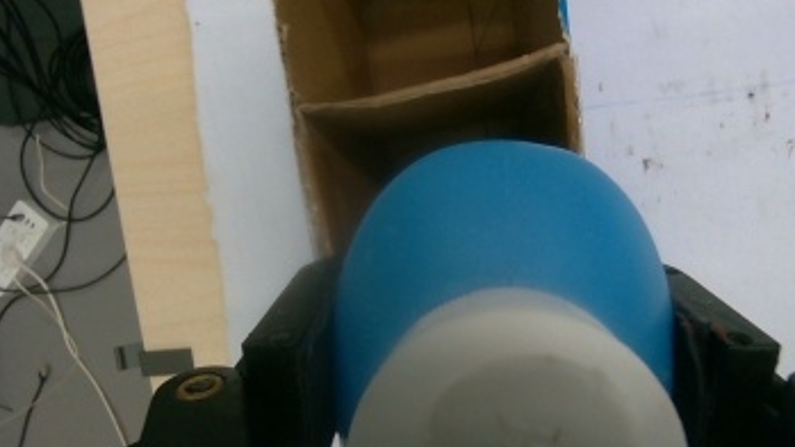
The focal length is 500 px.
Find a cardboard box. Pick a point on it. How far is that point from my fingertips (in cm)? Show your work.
Where the fingertips would meet: at (479, 291), depth ~ 11.4 cm
Cardboard box: at (431, 67), depth ~ 32.5 cm
Ahead = object depth - fingertip depth = 32.5 - 11.4 = 21.1 cm
Right of the fingertips ~ -1.4 cm
Down from the fingertips ~ -13.3 cm
Total distance = sqrt(ahead**2 + right**2 + down**2) = sqrt(21.1**2 + (-1.4)**2 + (-13.3)**2) = 25.0 cm
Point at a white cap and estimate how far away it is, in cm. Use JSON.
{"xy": [515, 432], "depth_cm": 5.5}
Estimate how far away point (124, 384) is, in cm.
112.9
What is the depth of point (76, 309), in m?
1.11
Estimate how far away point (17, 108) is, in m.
1.03
